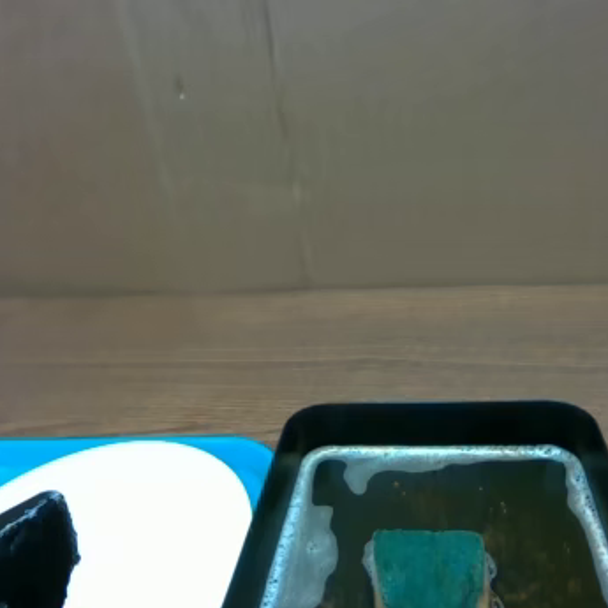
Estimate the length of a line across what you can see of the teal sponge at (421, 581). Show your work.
Real size ≈ 5.3 cm
Endpoints: (372, 581), (487, 581)
Apparent size = 487 − 372 = 115 px
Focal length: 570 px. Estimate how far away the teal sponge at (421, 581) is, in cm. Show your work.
Distance = focal length × real size / apparent size = 570 × 5.3 / 115 = 26.3 cm
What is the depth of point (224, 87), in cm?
57.1
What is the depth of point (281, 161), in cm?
59.5
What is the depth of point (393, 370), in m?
0.483
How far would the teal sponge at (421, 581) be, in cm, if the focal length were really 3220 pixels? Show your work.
Distance = focal length × real size / apparent size = 3220 × 5.3 / 115 = 148.4 cm
